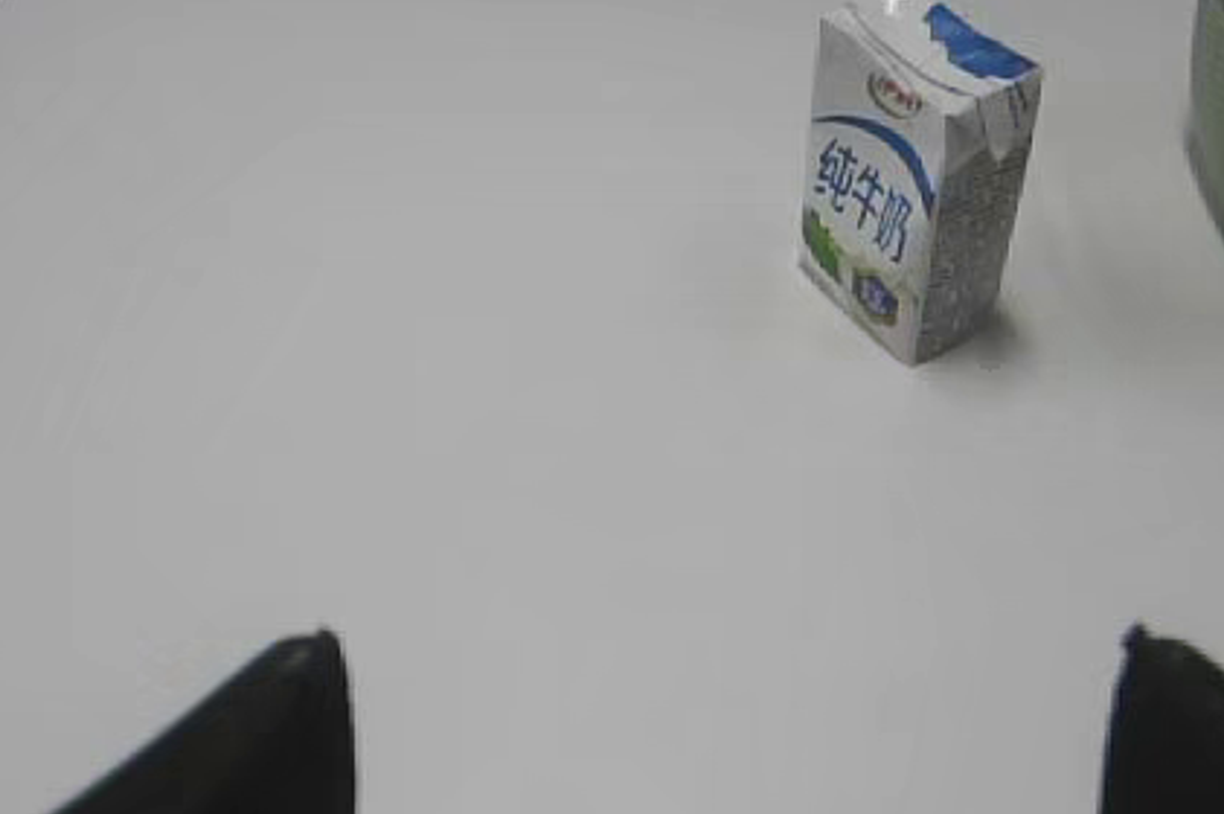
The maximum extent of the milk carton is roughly 0.116 m.
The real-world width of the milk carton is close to 0.071 m.
